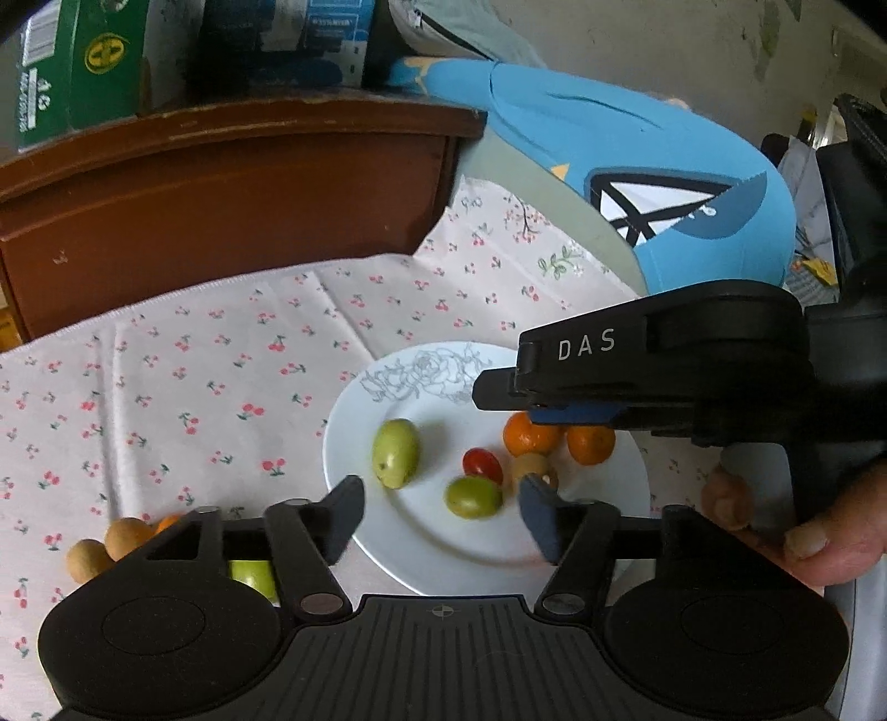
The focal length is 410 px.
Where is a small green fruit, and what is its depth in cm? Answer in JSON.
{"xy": [395, 446], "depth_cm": 22.2}
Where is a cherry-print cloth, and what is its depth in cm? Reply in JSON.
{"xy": [195, 396], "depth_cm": 24.7}
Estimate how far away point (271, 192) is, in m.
0.31
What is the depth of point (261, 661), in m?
0.04
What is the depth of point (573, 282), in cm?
32.2
